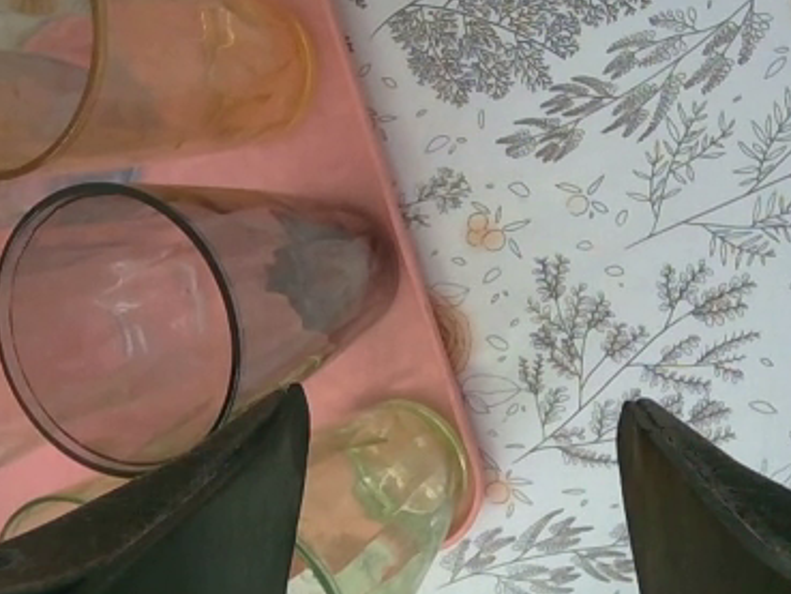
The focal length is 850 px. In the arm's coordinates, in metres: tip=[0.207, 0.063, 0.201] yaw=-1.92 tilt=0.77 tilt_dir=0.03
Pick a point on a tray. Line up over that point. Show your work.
Tray: pixel (397, 361)
Spot straight below the gripper: (634, 278)
Gap right in the picture ≈ -0.097 m
Gap up in the picture ≈ -0.038 m
Picture right, in the arm's axes = (cos(yaw), sin(yaw)) = (cos(-1.92), sin(-1.92)) = (-0.342, -0.940)
Picture up, in the arm's axes = (-sin(yaw), cos(yaw)) = (0.940, -0.342)
Move = gap right * picture right + gap up * picture up = -0.097 * (-0.342, -0.940) + (-0.038) * (0.940, -0.342) = (-0.003, 0.104) m
Goal = tip + move = (0.207, 0.063) + (-0.003, 0.104) = (0.204, 0.167) m
Length of the move = sqrt((-0.003)^2 + 0.104^2) = 0.104 m
Lined up to begin with (within 0.02 m)? 0.104 >= 0.02, so no
